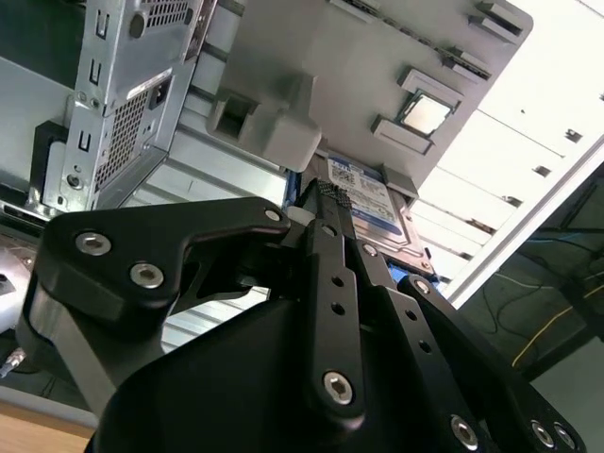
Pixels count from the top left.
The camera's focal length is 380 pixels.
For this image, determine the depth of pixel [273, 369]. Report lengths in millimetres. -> 70
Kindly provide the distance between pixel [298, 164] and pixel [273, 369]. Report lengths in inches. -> 6.5
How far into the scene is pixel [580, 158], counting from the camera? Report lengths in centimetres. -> 36.7
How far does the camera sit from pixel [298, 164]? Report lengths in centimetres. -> 22.4
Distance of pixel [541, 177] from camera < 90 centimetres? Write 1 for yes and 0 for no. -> 1
